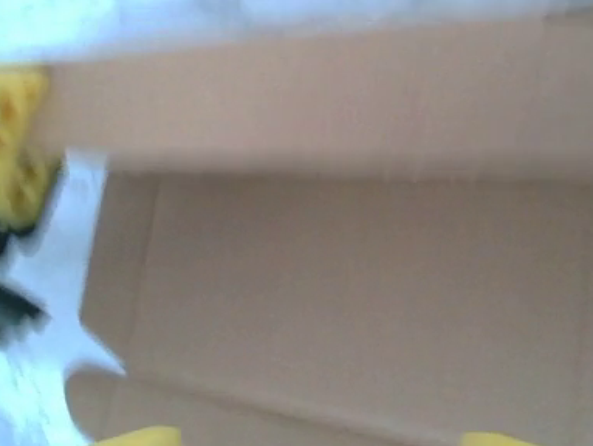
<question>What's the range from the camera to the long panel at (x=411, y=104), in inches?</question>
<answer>6.4</answer>
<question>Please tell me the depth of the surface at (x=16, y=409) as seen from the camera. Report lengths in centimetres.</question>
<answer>44.4</answer>
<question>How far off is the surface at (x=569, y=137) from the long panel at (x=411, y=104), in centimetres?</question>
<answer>4.1</answer>
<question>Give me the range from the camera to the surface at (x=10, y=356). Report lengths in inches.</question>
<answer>18.1</answer>
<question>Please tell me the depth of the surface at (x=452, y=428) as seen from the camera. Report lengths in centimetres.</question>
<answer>28.2</answer>
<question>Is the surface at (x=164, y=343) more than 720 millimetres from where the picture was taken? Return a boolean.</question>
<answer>false</answer>
